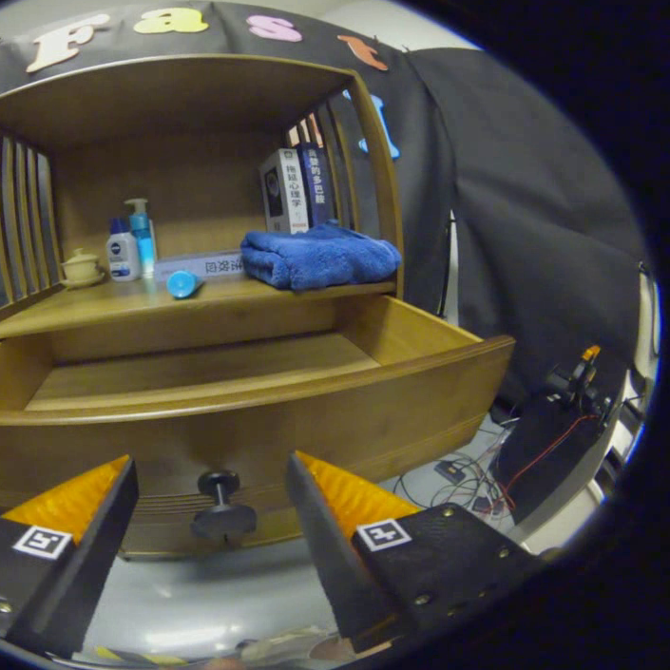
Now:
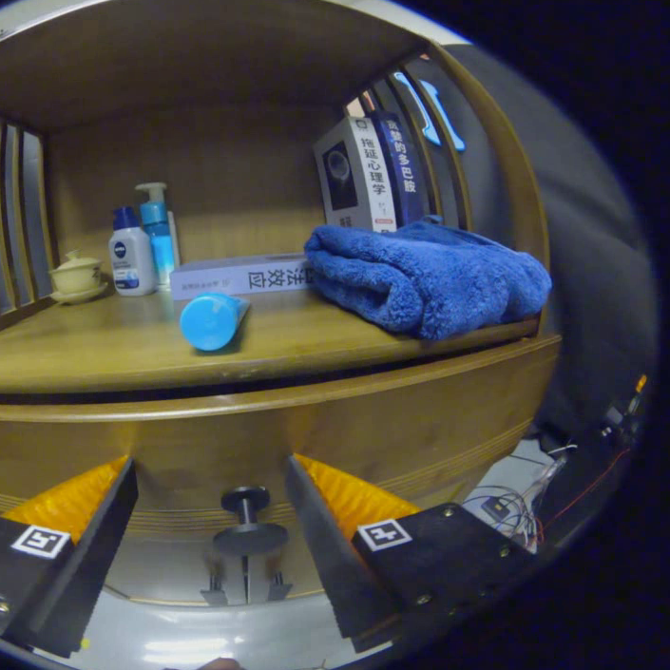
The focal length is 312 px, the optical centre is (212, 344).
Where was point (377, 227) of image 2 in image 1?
[294, 229]
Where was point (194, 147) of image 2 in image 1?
[168, 170]
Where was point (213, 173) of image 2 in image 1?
[181, 190]
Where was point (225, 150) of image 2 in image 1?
[191, 172]
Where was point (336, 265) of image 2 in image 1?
[253, 255]
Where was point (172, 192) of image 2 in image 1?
[151, 205]
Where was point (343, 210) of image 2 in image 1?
[275, 217]
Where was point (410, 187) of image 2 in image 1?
[320, 200]
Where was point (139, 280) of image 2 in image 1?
[129, 270]
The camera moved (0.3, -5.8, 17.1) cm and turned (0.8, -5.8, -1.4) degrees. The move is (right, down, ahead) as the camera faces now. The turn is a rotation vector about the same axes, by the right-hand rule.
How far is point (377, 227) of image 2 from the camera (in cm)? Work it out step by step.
In image 1: (294, 229)
Lens distortion: too large to triangulate
Depth ≈ 29.8 cm
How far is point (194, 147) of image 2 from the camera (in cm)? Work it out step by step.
In image 1: (168, 170)
Lens distortion: too large to triangulate
Depth ≈ 40.7 cm
